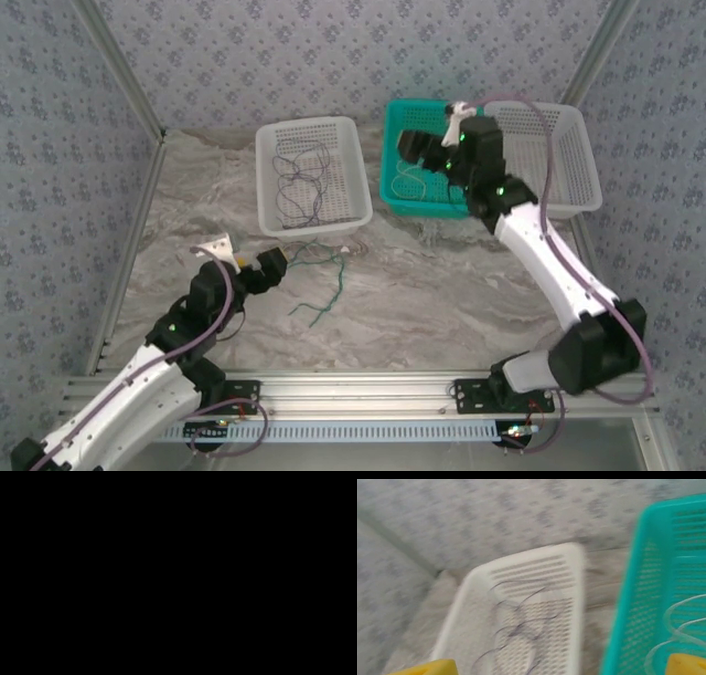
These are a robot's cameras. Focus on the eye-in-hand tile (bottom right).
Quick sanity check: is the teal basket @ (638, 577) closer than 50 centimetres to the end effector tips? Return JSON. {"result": true}
